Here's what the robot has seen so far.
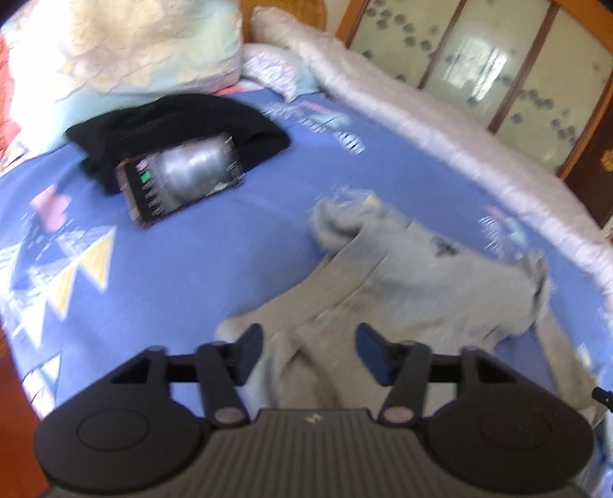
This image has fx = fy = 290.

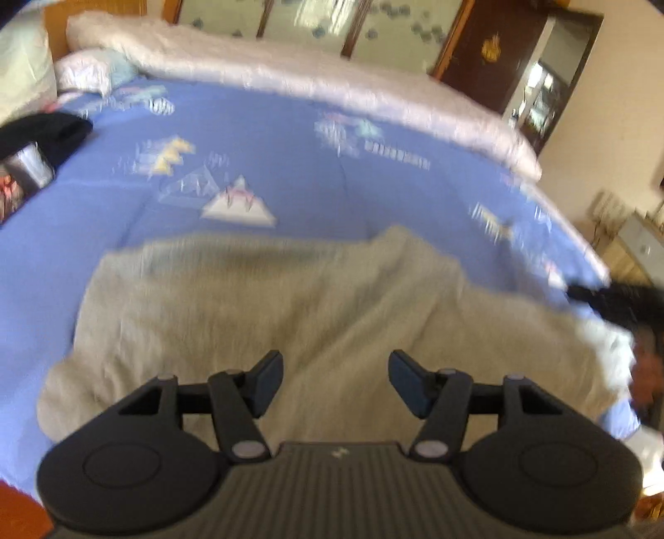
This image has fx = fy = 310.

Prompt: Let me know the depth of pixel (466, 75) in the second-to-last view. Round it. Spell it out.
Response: one hundred fifty-two centimetres

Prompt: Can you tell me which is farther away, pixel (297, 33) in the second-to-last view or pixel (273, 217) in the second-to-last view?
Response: pixel (297, 33) in the second-to-last view

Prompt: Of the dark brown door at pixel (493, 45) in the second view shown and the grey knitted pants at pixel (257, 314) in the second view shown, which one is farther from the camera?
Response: the dark brown door

